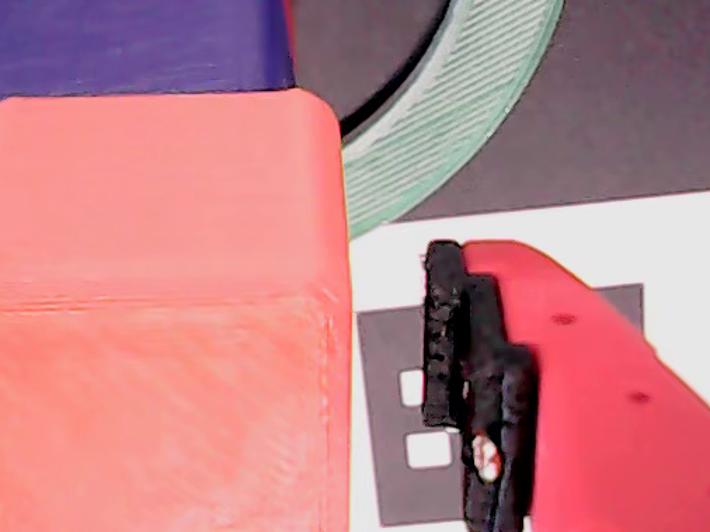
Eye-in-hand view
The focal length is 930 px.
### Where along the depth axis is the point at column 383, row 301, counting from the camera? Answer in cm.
11.2 centimeters

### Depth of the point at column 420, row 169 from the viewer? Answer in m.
0.103 meters

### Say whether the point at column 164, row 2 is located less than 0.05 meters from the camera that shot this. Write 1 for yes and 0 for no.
0

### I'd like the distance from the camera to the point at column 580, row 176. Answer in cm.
10.5 centimeters

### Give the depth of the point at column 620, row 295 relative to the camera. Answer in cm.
11.2 centimeters

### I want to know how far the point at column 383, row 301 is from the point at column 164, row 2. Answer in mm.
44 millimeters

